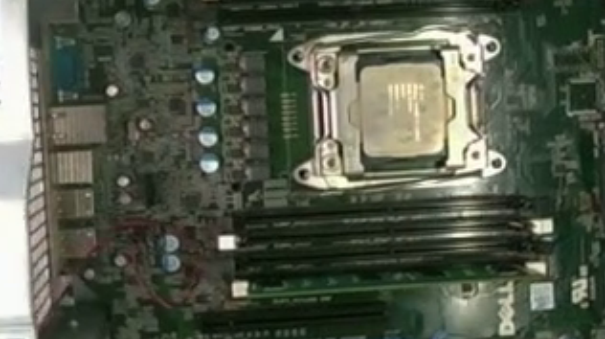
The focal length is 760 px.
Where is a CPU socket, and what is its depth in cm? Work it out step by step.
Location: (395, 92)
Opposite edges: (312, 111), (481, 105)
Apparent span = sqrt((481 - 312)**2 + (111 - 105)**2) = 169 px
True span ~ 8.0 cm
Distance from the camera = focal length * true span / apparent span = 760 * 8.0 / 169 = 36.0 cm
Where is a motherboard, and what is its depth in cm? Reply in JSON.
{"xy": [324, 135], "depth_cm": 35.6}
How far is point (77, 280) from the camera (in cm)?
35.0
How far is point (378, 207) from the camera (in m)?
0.36
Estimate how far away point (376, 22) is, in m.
0.36
